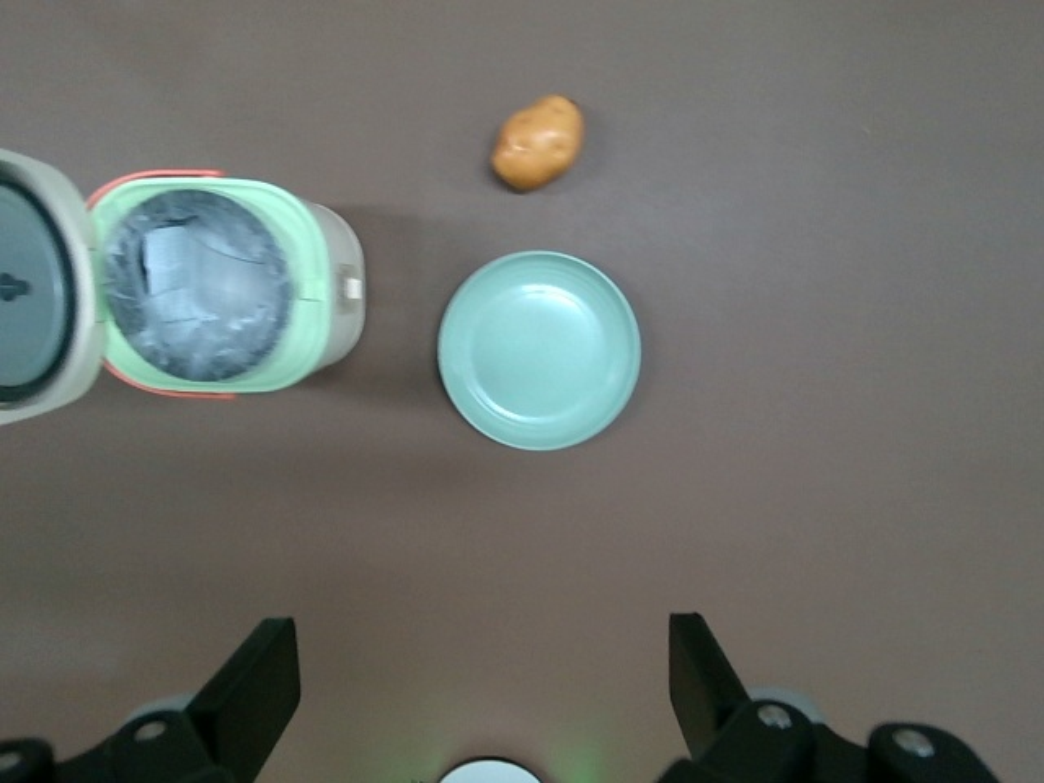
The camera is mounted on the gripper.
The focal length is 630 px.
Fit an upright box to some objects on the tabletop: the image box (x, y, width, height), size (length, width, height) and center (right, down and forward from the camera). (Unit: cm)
1. turquoise plate: [439, 251, 202, 199], [19.5, 19.2, 2.0], [1.8, -4.0, 63.8] cm

